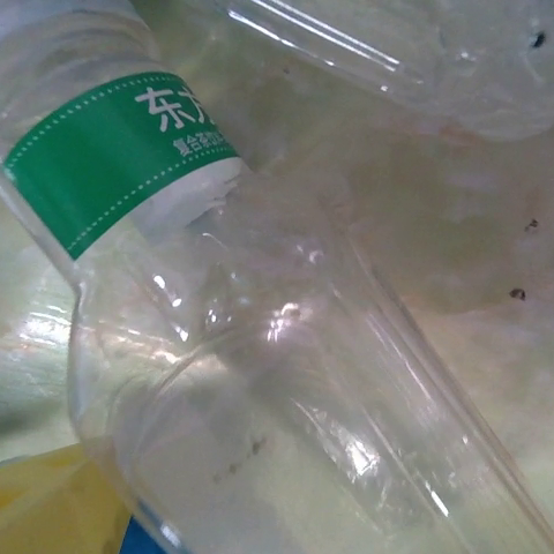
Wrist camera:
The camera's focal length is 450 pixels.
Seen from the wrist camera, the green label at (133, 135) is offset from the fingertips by 3.4 centimetres to the left.
